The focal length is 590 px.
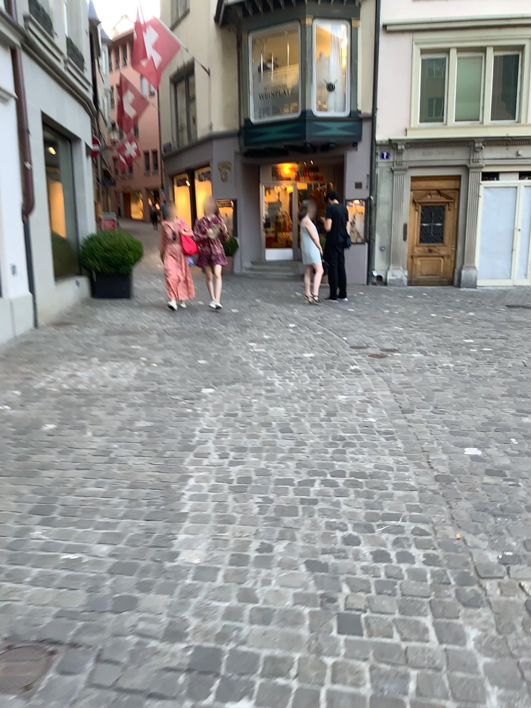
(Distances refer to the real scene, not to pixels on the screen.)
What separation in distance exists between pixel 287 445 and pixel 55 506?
4.42 feet

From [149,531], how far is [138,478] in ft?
1.79

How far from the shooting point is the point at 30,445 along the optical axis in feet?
11.1

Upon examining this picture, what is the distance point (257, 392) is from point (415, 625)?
2746 millimetres

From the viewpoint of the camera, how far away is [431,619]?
6.30ft

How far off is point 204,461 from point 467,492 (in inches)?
53.4

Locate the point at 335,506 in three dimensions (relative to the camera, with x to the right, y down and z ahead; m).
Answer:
(0.32, 0.74, 2.70)

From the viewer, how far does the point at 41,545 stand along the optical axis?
7.66 feet

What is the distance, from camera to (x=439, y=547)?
2.34m

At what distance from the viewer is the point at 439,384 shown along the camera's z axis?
4.74 meters

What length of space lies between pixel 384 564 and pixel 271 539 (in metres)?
0.47

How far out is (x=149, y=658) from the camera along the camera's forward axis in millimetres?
1733

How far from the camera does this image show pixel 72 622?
189 cm

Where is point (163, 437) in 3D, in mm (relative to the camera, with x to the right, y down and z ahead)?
(-615, 552, 3566)

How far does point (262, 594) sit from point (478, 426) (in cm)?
222

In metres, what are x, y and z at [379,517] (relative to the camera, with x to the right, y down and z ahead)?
(0.51, 0.76, 2.59)

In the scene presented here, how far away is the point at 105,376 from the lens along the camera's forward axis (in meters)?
4.98

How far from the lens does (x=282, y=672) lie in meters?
1.69

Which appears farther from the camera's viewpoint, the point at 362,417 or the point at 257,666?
the point at 362,417
